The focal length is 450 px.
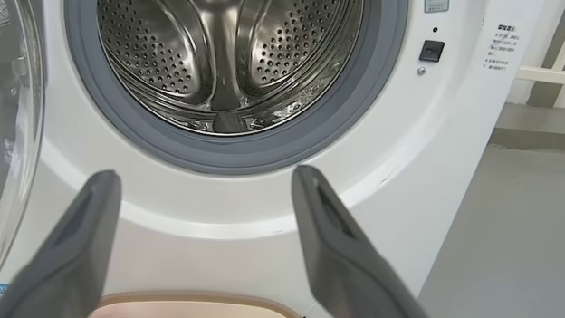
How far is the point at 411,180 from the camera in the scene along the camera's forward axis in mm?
518

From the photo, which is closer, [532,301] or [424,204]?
[424,204]

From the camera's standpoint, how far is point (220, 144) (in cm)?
48.6

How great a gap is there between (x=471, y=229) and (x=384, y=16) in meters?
0.705

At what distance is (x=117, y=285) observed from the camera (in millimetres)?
519

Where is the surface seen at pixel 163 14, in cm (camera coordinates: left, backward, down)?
(18.4, -66.3, -22.4)

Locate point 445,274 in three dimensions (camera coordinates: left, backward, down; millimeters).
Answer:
(-284, -871, 200)

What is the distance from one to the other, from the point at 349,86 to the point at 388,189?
0.413 ft

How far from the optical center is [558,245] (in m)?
1.009

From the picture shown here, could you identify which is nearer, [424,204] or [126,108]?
[126,108]

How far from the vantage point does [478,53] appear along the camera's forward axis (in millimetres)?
453

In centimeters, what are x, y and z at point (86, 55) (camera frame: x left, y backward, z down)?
(17.4, -37.5, -9.1)

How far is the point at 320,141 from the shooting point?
0.490 m

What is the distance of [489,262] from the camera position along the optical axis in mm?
925

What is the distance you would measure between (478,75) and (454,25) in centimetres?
5.6

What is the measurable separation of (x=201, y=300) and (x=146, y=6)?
0.425 metres

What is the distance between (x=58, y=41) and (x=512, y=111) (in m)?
1.383

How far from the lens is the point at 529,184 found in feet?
3.951

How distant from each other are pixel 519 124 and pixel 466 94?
1.037m

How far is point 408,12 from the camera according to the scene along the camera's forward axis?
0.432 meters

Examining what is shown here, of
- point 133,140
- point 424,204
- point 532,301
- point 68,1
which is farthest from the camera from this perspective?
point 532,301

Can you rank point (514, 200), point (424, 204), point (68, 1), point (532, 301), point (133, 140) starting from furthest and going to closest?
point (514, 200), point (532, 301), point (424, 204), point (133, 140), point (68, 1)
